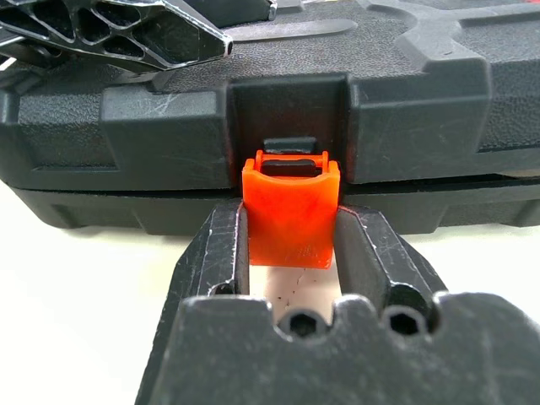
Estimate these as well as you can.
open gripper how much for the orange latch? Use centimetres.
2.6 centimeters
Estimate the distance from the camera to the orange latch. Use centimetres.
9.2 centimeters
